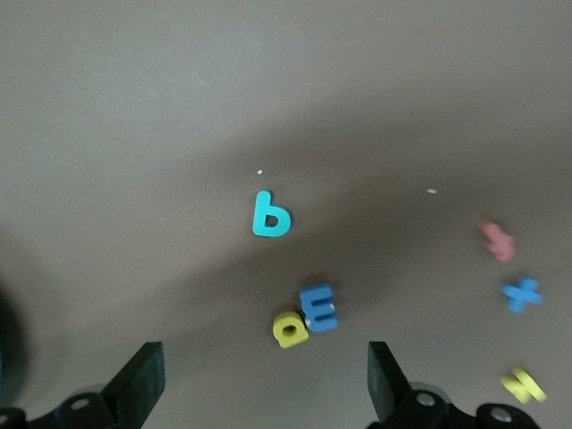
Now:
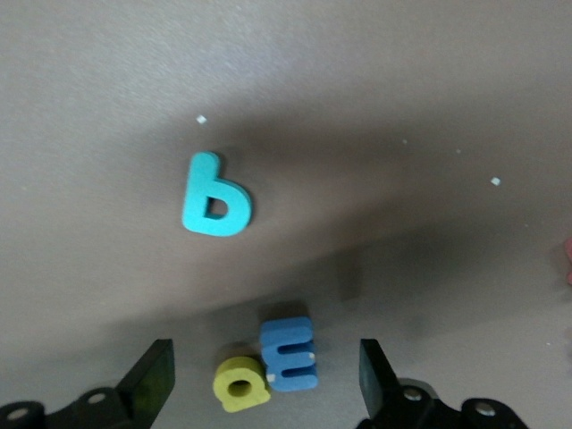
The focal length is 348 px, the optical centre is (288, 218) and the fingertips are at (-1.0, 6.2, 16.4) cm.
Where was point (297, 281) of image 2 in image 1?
[320, 260]
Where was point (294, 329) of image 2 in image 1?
[320, 289]
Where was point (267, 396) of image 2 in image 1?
[307, 335]
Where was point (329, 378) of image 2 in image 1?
[344, 321]
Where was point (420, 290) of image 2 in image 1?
[396, 258]
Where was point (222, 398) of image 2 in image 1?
[278, 338]
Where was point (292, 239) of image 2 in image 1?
[315, 235]
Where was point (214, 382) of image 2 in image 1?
[273, 328]
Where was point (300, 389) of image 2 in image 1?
[327, 329]
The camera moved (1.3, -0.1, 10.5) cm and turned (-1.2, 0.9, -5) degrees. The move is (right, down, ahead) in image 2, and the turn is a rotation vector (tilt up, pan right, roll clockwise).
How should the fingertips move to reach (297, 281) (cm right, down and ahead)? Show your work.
In image 1: (320, 260)
Lens distortion: small
Corrected for the turn = (320, 260) rotated by (1.2, -0.9, 5) degrees = (311, 255)
Shift in y = 255 − 281 = -26 px
Pixels from centre = 255 − 218 = 37 px
Depth = (focal length × move down − pixels from centre × move ahead) / shift = (348 × (-0.1) − 37 × 10.5) / (-26) = (-34.8 − 388.5) / (-26) = -423.3 / (-26) = 16.3 cm
Right of the camera = (x − centre x) × depth / focal length = (297 − 288) × 16.3 / 348 = 0.4 cm
Down from the camera = (y − centre y) × depth / focal length = (281 − 218) × 16.3 / 348 = 3.0 cm
Offset = (right, down, depth) − fingertips = (0.4, 3.0, 16.3) − (-1.0, 6.2, 16.4) = (1.4, -3.2, -0.1) cm
Between the fingers? no
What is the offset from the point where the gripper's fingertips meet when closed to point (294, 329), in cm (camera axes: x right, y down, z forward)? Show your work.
In image 1: (320, 289)
Lens distortion: small
Corrected for the turn = (320, 289) rotated by (1.2, -0.9, 5) degrees = (308, 284)
Shift in y = 284 − 329 = -45 px
Pixels from centre = 284 − 218 = 66 px
Depth = (focal length × move down − pixels from centre × move ahead) / shift = (348 × (-0.1) − 66 × 10.5) / (-45) = (-34.8 − 693) / (-45) = -727.8 / (-45) = 16.2 cm
Right of the camera = (x − centre x) × depth / focal length = (294 − 288) × 16.2 / 348 = 0.3 cm
Down from the camera = (y − centre y) × depth / focal length = (329 − 218) × 16.2 / 348 = 5.2 cm
Offset = (right, down, depth) − fingertips = (0.3, 5.2, 16.2) − (-1.0, 6.2, 16.4) = (1.3, -1.0, -0.2) cm
Between the fingers? maybe
